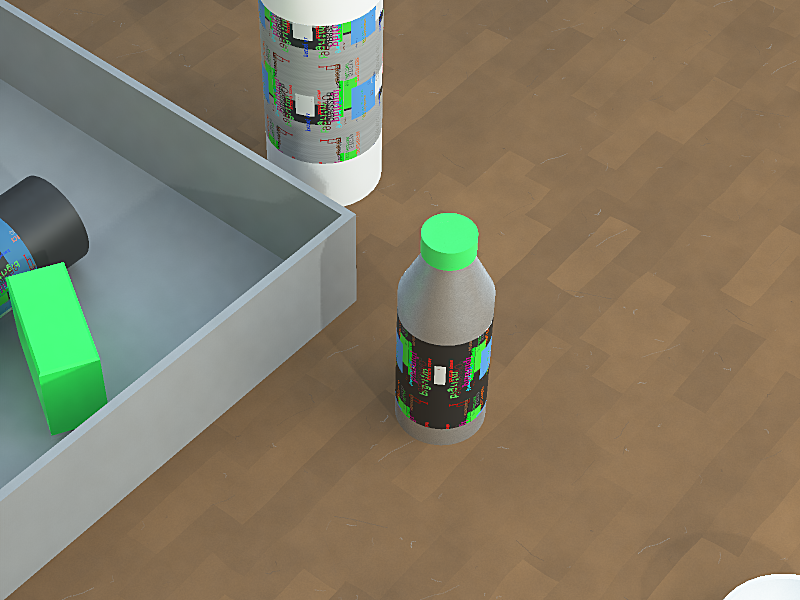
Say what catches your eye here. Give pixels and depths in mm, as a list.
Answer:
- block (57, 346): 937 mm

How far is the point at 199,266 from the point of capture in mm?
1057

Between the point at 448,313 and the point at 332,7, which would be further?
the point at 332,7

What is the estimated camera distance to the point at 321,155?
1063 mm

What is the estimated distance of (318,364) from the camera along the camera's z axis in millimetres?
1008

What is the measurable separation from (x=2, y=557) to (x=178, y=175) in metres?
0.311

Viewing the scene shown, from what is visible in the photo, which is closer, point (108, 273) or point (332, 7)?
point (332, 7)

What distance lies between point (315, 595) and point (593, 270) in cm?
29.5

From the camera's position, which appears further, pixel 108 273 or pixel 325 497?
pixel 108 273

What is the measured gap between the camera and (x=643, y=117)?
3.821 ft

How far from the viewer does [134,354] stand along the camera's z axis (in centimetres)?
100.7

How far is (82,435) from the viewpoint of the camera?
874mm

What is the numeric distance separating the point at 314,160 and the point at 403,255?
0.083 metres

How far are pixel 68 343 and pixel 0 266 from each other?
81 millimetres

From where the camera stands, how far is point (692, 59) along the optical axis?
1208mm

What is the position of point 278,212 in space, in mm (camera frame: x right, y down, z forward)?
(-75, -54, 1033)

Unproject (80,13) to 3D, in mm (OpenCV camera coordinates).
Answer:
(-234, -210, 1233)

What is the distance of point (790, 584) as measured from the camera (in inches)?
34.57
